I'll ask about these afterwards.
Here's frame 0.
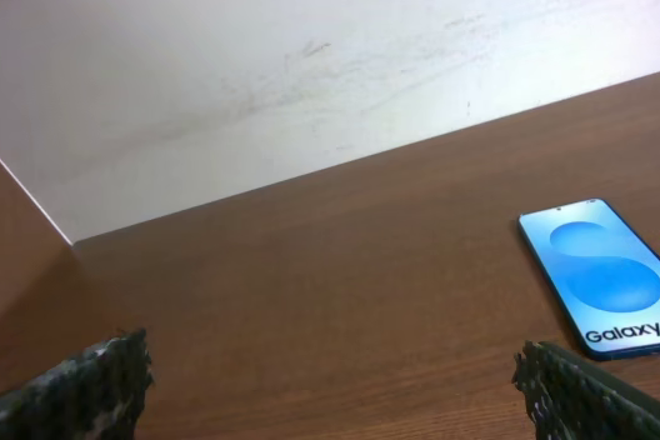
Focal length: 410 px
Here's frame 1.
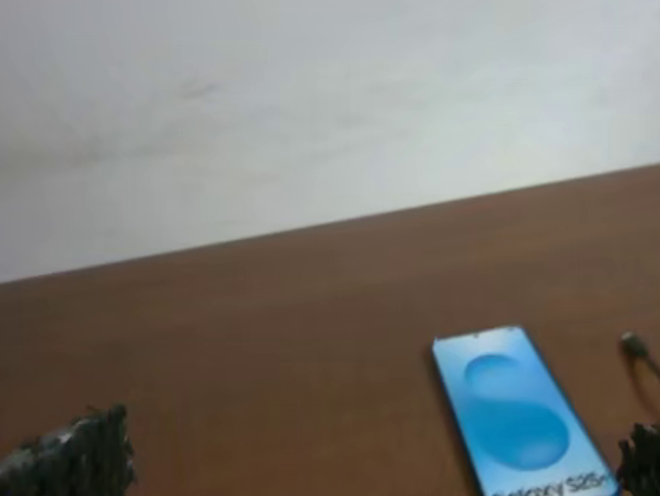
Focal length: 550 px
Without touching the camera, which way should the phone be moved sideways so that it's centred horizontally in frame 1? left
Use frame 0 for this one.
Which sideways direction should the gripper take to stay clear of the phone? left
